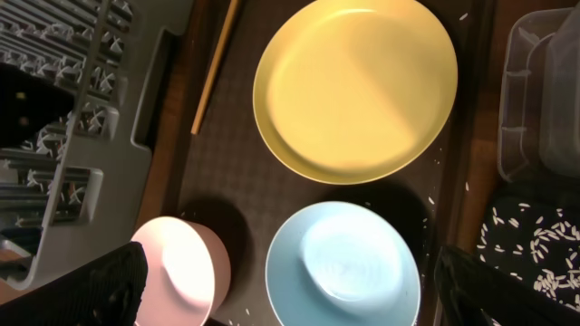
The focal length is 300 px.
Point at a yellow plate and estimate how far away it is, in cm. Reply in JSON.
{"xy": [355, 82], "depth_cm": 28.2}
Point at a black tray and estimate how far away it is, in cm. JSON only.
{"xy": [245, 193], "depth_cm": 31.7}
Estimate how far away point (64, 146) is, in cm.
29.3
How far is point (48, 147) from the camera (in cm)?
43.2
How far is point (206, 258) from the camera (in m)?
0.271
